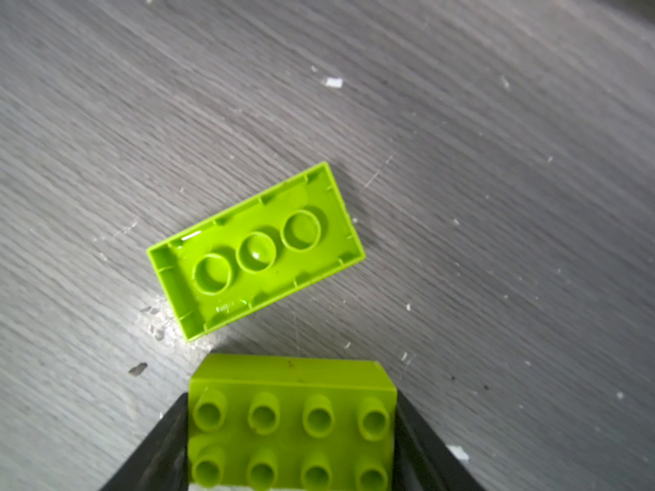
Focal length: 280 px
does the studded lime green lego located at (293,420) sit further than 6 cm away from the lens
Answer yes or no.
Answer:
Yes.
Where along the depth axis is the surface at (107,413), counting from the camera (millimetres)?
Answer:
94 mm.
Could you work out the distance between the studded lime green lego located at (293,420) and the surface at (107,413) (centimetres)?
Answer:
7.5 cm.
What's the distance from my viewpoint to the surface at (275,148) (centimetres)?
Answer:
9.9 cm.
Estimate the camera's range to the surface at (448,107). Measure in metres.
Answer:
0.106 m.
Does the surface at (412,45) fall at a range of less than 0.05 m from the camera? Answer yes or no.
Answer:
No.
